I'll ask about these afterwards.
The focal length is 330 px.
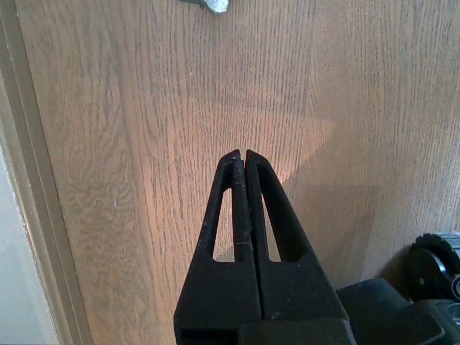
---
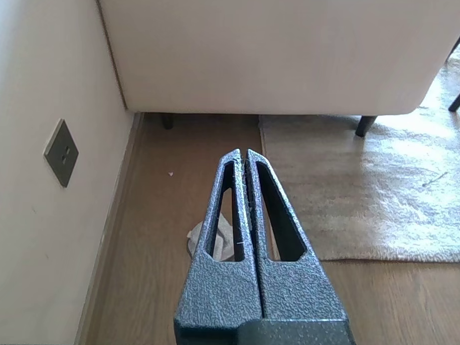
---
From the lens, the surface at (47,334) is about 0.500 m away.
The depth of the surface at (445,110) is 1.219 m.
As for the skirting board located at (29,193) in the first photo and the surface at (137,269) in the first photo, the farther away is the surface at (137,269) in the first photo.
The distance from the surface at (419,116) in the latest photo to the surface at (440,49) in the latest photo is 0.418 m.
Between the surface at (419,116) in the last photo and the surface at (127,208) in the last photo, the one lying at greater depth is the surface at (419,116) in the last photo.
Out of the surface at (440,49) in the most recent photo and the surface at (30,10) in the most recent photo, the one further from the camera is the surface at (440,49) in the most recent photo.
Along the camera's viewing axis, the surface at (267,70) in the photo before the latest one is 0.436 m out.
